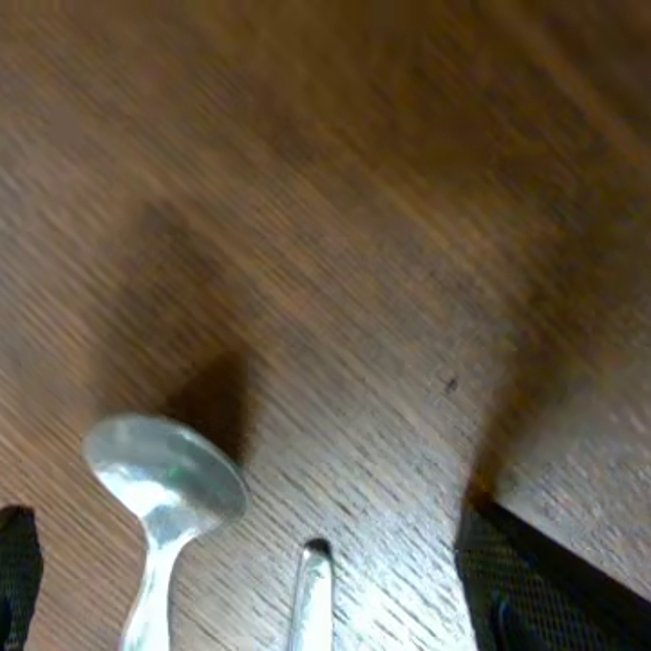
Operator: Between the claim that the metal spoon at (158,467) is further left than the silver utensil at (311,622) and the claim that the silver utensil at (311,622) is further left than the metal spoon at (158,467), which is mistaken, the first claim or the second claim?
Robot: the second claim
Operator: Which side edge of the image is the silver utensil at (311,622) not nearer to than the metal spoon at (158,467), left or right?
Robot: left
